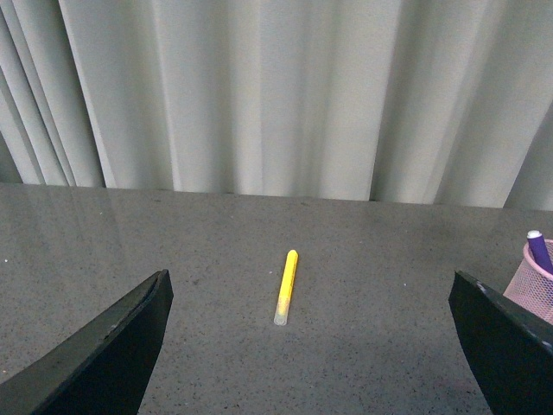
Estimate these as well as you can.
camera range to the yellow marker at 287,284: 18.1 inches
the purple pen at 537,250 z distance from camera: 15.7 inches
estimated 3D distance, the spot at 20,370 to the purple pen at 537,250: 22.9 inches
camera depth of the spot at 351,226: 23.8 inches
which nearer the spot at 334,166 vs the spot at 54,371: the spot at 54,371
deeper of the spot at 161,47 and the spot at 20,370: the spot at 161,47
